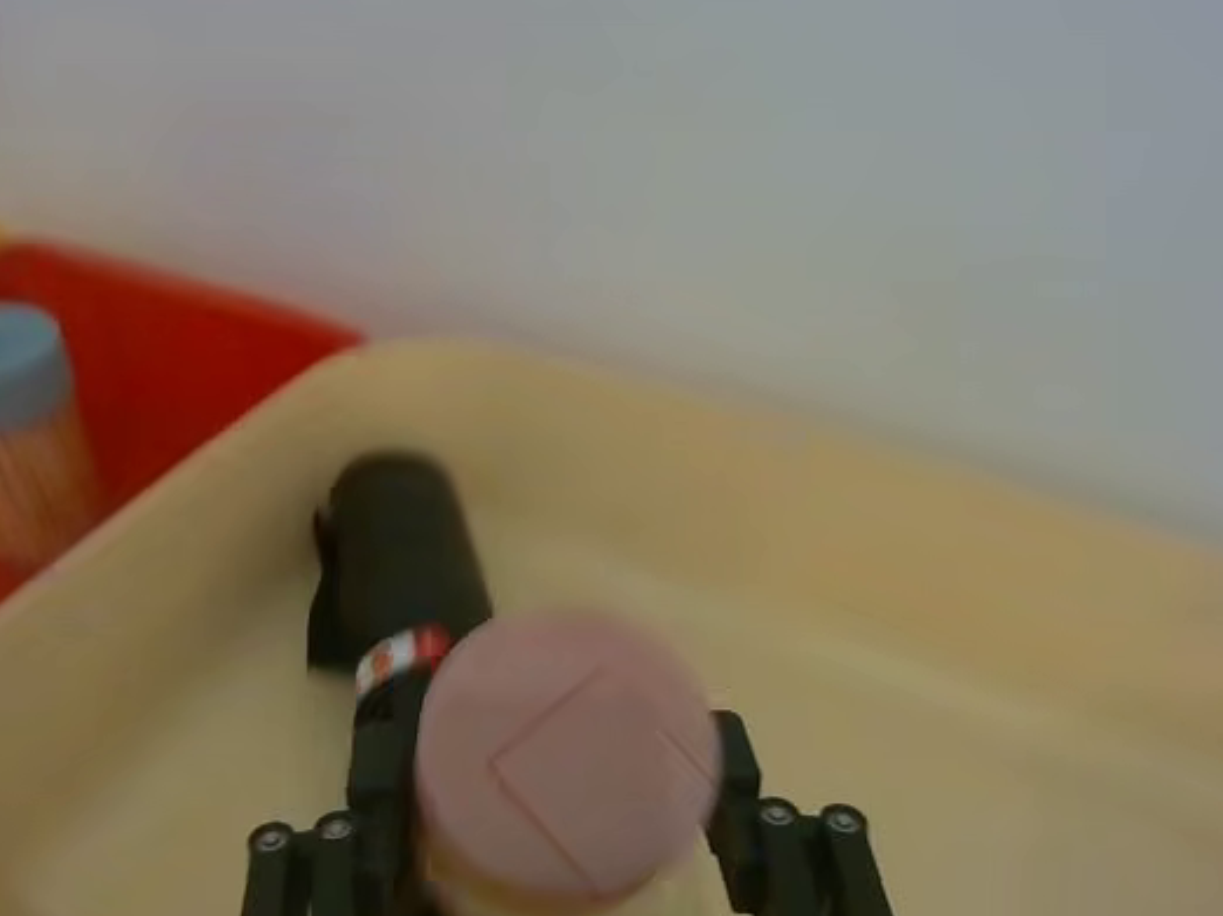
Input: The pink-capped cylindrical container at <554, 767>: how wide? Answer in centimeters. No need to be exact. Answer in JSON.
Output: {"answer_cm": 5}
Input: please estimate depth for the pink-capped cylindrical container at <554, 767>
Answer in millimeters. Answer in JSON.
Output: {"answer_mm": 153}
